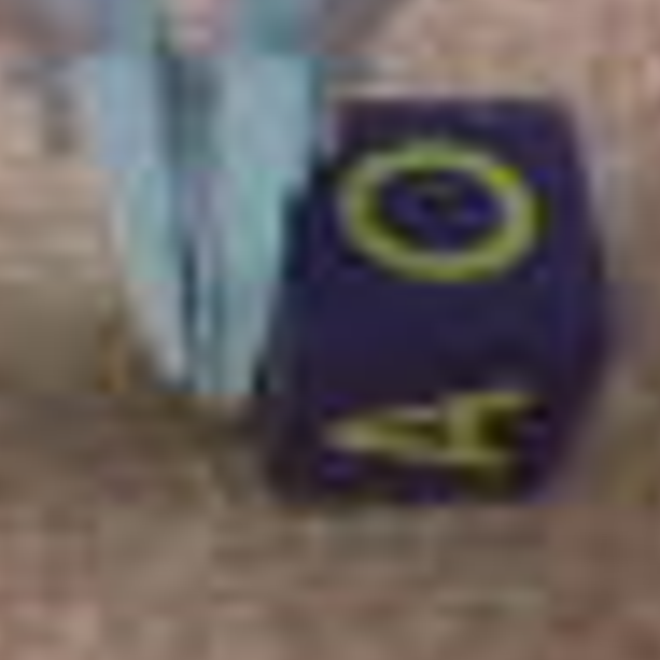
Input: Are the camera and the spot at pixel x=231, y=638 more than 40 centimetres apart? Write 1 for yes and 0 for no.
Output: 0
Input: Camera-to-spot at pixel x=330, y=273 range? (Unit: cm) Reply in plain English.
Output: I'd say 21.7 centimetres.
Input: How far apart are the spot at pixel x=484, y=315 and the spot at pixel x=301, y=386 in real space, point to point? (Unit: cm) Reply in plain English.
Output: Somewhere around 3.2 centimetres.
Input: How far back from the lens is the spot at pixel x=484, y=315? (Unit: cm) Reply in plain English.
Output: Estimated at 22.3 centimetres.
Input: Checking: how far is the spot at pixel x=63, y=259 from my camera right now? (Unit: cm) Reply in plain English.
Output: 20.7 centimetres.
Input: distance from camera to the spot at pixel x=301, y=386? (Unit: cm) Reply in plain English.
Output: Looks like 23.4 centimetres.
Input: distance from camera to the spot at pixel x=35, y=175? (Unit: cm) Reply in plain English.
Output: About 21.7 centimetres.
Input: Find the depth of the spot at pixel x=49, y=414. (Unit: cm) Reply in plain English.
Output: The camera is 19.2 centimetres from the spot at pixel x=49, y=414.
